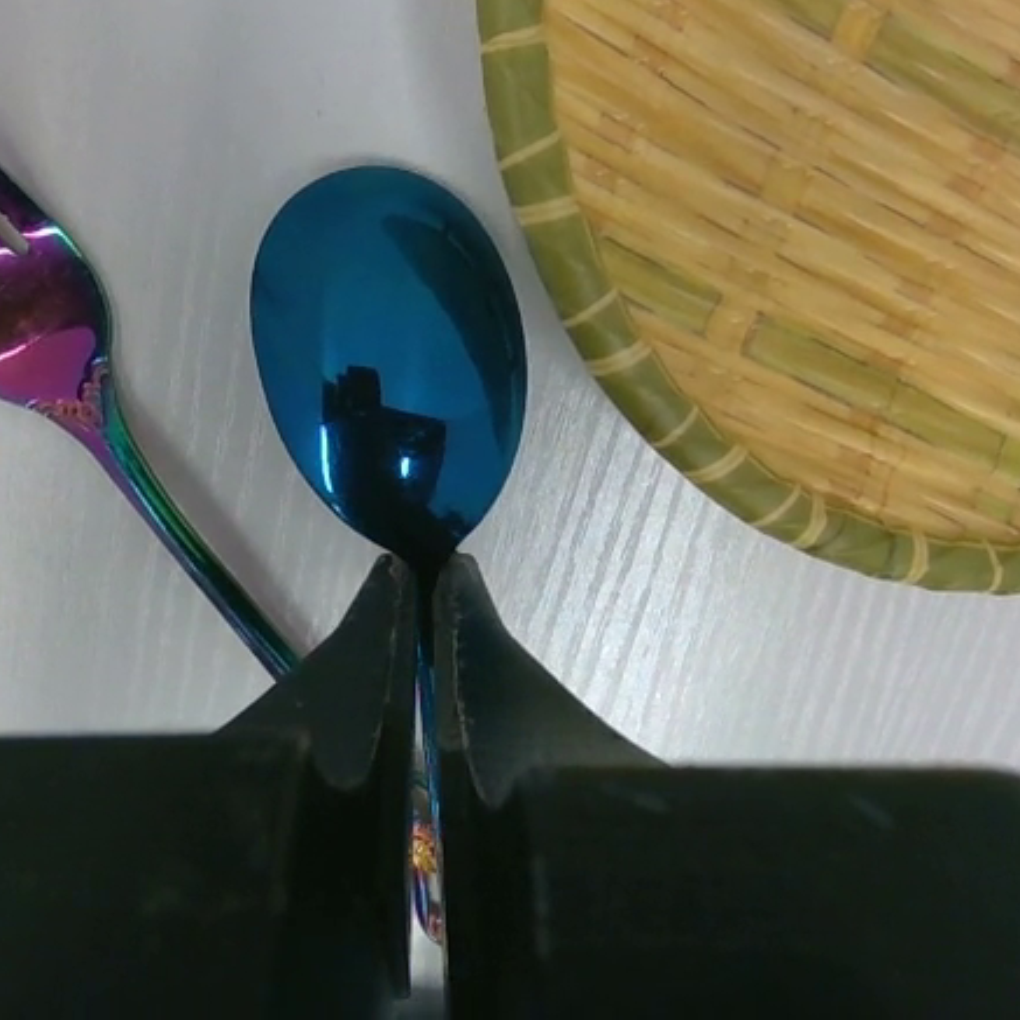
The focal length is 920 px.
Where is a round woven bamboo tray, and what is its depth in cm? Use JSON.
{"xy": [825, 145], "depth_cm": 12.9}
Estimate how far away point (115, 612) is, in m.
0.151
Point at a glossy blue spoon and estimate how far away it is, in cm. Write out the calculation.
Location: (390, 353)
Edge pixels: (332, 173), (456, 545)
Apparent size = √((456 - 332)² + (545 - 173)²) = 392 px
Actual size ≈ 5.8 cm
Depth = focal length × actual size / apparent size = 920 × 5.8 / 392 = 13.6 cm
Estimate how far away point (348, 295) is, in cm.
13.1
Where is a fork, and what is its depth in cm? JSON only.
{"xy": [12, 313], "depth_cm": 13.4}
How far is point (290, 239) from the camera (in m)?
0.131
